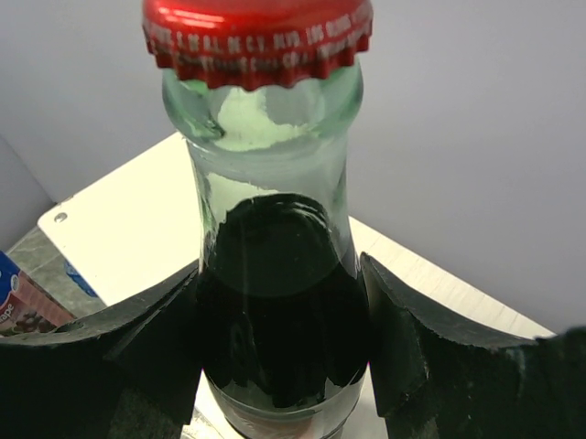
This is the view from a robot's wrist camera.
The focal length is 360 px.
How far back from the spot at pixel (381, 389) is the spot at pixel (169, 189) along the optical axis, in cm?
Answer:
26.8 centimeters
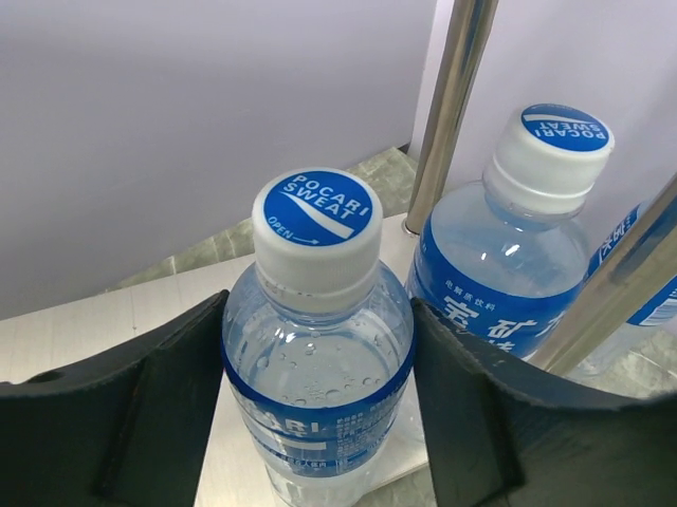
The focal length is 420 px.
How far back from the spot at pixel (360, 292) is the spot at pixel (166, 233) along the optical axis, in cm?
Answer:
30.7 centimeters
